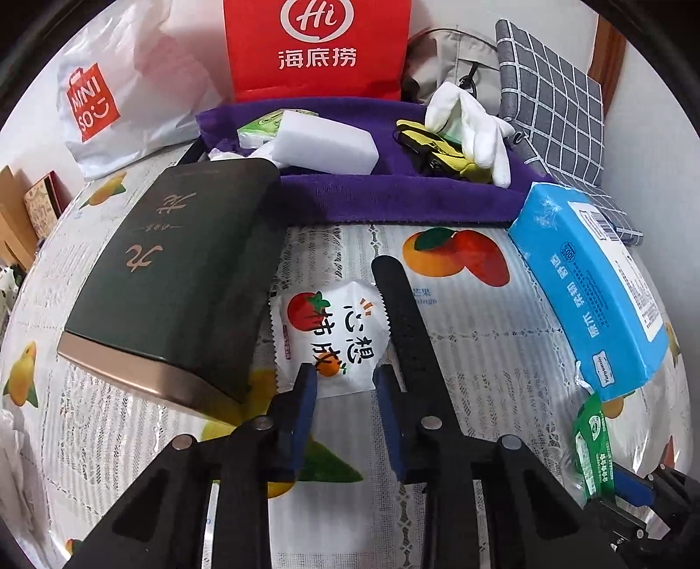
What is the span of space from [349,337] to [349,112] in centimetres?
28.4

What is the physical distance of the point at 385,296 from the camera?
0.15m

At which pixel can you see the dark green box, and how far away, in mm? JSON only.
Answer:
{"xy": [174, 280], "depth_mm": 78}

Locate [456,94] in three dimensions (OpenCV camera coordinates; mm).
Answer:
(114, -215, 196)

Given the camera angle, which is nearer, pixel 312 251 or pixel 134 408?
pixel 134 408

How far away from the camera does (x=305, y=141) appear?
0.557ft

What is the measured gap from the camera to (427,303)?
154 millimetres

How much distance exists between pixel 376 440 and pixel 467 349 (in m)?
0.07

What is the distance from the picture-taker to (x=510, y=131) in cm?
20.2

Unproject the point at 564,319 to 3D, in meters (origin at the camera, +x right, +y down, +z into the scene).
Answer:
(0.157, 0.011, 0.146)

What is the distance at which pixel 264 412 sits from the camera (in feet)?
0.38

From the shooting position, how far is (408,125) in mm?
218

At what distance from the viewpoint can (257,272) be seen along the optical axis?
4.70 inches

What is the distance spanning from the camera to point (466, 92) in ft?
0.64

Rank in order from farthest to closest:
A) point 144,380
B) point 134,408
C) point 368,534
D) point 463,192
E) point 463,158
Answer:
point 463,158, point 463,192, point 134,408, point 368,534, point 144,380

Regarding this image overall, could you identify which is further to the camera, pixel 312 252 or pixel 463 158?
pixel 463 158

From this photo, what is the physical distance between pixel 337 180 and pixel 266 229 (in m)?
0.06

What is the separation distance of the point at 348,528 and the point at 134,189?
0.35 meters

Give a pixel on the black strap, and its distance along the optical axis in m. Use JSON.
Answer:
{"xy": [406, 332], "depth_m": 0.143}
